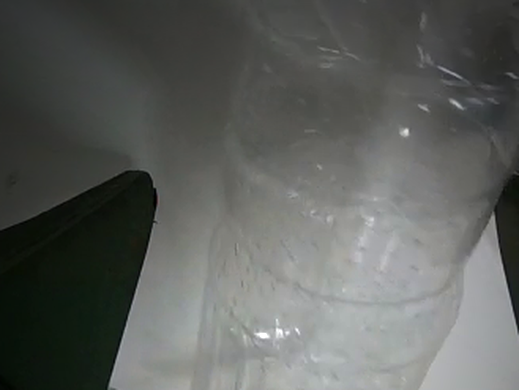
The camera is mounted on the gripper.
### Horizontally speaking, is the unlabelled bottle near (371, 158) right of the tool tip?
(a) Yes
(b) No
(a) Yes

